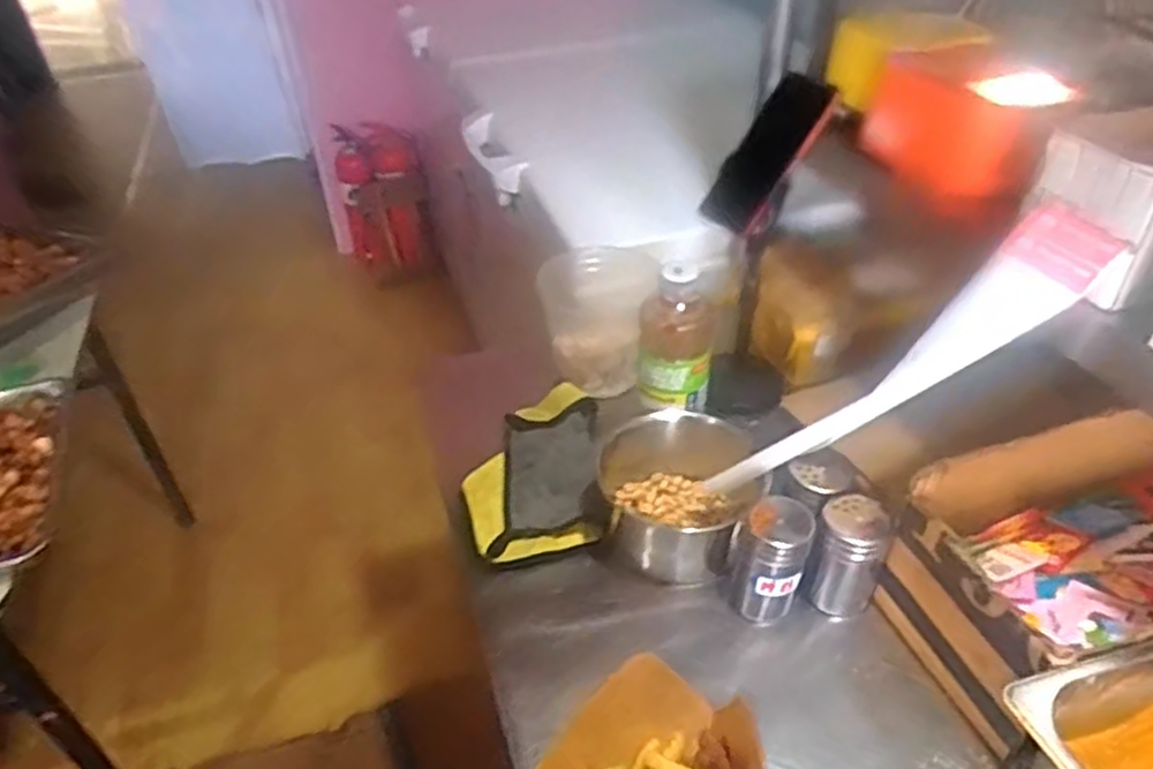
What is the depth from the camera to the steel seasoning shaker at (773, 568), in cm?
76.4
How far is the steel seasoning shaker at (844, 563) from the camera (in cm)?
77.1
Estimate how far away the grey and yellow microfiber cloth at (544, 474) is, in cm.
92.5
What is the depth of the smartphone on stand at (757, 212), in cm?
94.9
